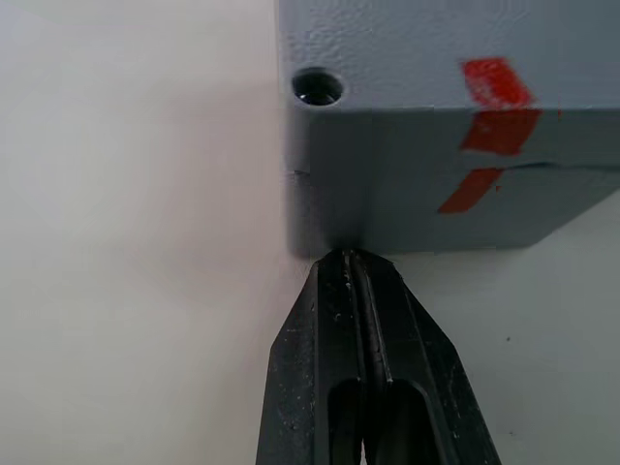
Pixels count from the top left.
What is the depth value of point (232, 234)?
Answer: 4.1 inches.
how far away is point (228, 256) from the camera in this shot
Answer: 3.9 inches.
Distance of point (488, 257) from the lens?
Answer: 4.0 inches.
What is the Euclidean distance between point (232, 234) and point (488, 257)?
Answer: 2.7 inches.
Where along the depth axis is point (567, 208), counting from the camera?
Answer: 3.1 inches.
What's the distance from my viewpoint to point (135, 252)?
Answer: 3.9 inches.
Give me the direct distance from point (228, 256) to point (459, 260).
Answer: 2.4 inches.
